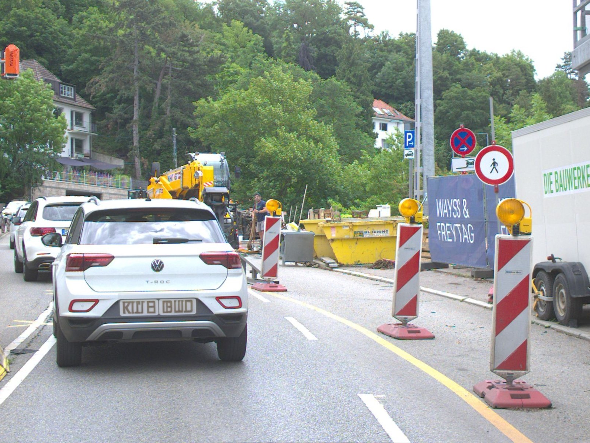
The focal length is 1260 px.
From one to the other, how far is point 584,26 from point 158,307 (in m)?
4.55

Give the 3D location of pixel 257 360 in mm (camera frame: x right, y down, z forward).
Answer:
(-333, 1245, 11393)

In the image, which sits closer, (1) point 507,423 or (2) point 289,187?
(1) point 507,423

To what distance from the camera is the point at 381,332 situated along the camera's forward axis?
1464cm

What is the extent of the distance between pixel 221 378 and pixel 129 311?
3.40 ft

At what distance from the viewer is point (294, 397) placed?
10008 millimetres

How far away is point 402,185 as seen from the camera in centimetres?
6206

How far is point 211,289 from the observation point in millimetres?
10940

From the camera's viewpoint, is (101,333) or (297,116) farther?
(297,116)

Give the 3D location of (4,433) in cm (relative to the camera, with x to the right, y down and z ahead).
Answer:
(-194, 141, 844)

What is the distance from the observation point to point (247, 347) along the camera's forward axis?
11343 mm

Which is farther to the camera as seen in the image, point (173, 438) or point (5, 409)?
point (5, 409)

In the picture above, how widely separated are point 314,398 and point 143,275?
1844mm

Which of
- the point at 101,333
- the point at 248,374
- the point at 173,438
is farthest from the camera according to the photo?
the point at 248,374

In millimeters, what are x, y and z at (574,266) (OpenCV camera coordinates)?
(3343, 533, 15122)

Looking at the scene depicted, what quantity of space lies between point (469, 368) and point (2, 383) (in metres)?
4.23

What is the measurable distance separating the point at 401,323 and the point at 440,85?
18.4 meters

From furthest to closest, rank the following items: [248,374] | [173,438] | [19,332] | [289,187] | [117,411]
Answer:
[289,187], [19,332], [248,374], [117,411], [173,438]

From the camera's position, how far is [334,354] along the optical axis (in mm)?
12741

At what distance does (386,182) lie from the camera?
61.9 meters

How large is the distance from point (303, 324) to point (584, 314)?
3.40 metres

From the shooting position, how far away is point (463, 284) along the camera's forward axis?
23186mm

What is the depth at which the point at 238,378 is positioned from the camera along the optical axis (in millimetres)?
11066
